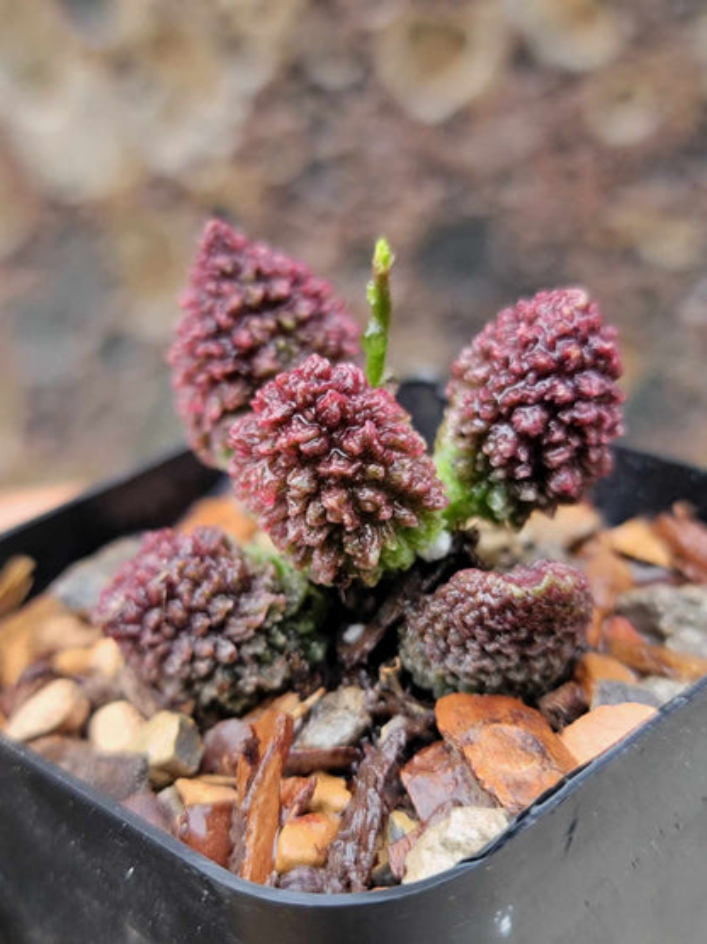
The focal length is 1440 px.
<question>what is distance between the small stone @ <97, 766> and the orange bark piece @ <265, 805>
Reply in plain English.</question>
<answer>I get 1 inch.</answer>
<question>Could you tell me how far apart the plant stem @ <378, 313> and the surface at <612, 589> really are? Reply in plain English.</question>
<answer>I'd say 2 inches.</answer>
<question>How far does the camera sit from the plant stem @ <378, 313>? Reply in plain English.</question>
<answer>It's about 6 inches away.</answer>
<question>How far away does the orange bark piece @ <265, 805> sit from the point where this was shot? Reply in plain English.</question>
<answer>Roughly 6 inches.</answer>
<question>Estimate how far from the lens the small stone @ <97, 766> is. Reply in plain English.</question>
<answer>6 inches, roughly.</answer>
